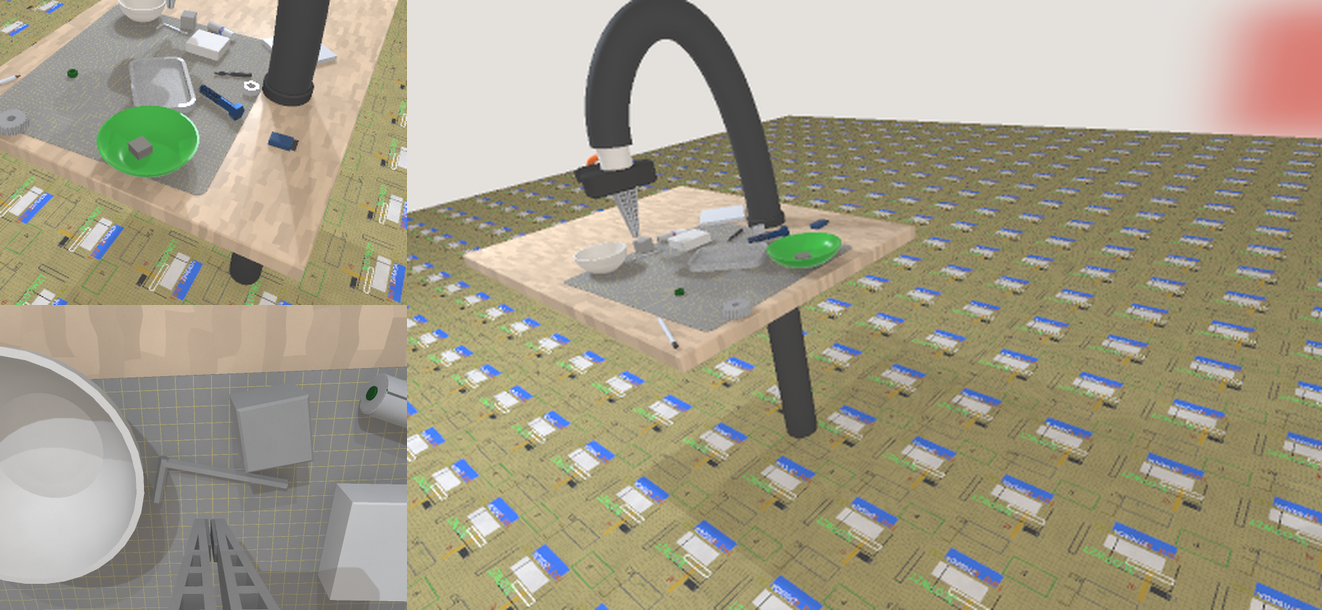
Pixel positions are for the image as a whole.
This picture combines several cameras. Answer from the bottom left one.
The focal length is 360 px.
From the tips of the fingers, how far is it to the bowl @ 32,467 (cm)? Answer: Around 9.6 centimeters, I'd say.
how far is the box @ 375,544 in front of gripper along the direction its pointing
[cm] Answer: 2.5 centimeters from the fingertips.
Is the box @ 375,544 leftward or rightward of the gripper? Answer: That's right.
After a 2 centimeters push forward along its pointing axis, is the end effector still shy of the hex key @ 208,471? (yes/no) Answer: Yes
